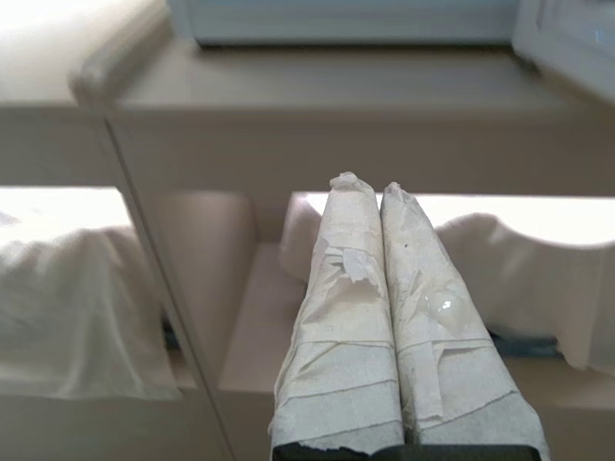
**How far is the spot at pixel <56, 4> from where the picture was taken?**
approximately 28.9 in

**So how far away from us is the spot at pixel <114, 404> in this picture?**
approximately 34.0 in

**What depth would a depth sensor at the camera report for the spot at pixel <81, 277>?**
approximately 31.3 in

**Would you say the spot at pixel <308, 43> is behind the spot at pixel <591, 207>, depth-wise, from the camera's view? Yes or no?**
no

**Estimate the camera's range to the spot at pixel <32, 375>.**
approximately 33.1 in

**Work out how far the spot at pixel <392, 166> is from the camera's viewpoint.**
approximately 19.1 in

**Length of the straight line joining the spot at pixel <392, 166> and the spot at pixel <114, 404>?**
approximately 26.0 in

